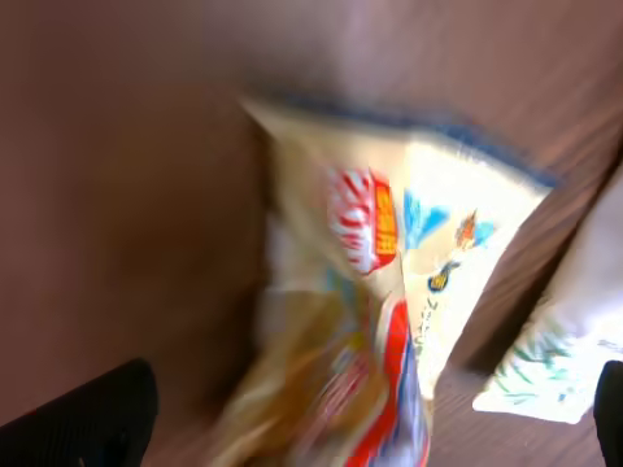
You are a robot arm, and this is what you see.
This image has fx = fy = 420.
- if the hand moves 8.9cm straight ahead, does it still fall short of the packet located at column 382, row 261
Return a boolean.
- False
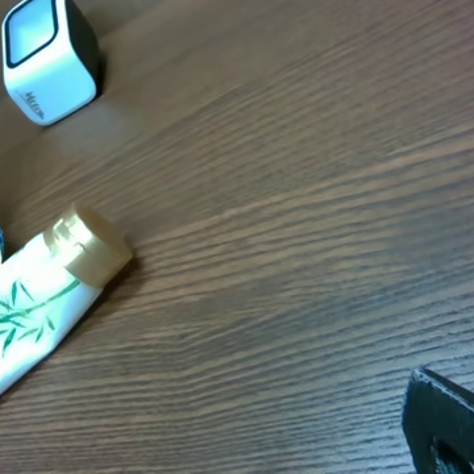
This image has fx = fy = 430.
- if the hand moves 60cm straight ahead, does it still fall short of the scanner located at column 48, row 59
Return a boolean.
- False
